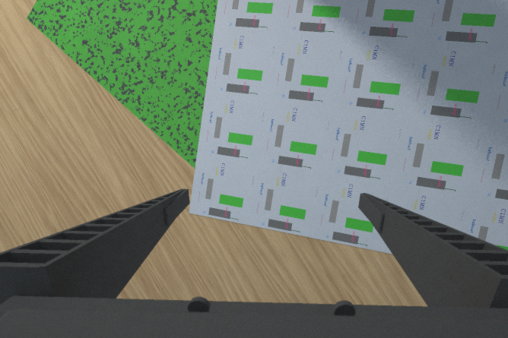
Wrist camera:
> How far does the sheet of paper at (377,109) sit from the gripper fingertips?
approx. 113 millimeters
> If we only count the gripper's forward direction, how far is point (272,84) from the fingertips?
approx. 72 millimeters
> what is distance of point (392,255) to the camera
approx. 183 millimeters
